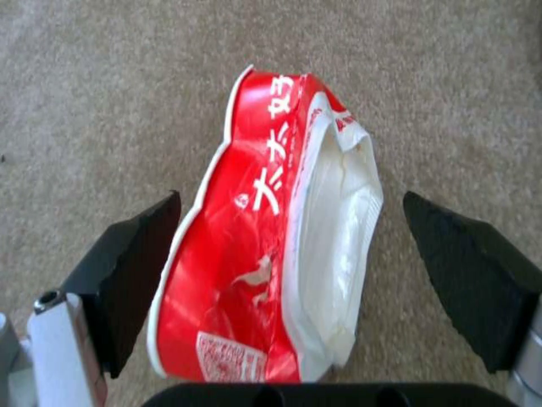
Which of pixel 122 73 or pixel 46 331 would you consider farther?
pixel 122 73

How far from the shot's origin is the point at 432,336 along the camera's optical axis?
127 millimetres

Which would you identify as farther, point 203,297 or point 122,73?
point 122,73

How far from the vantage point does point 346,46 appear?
0.197 m

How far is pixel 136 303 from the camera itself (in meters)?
0.086

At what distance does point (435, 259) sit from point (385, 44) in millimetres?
137

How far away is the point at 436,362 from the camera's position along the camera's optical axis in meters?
0.124

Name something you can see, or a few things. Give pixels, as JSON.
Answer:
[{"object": "crushed red-white paper cup", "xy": [265, 249]}]

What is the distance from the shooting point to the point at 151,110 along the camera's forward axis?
0.209 meters

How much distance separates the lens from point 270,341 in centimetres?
11.2

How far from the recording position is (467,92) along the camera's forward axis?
16.8 centimetres

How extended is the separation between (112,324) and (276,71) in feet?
0.546

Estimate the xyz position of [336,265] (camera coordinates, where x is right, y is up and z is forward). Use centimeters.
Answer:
(2.9, -2.1, 12.2)

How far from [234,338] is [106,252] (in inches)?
2.34

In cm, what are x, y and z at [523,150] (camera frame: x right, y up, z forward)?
(14.0, 2.2, 15.0)

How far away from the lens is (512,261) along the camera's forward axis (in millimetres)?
75

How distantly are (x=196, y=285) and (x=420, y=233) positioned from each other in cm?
10.0

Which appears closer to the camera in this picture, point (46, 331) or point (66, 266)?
point (46, 331)
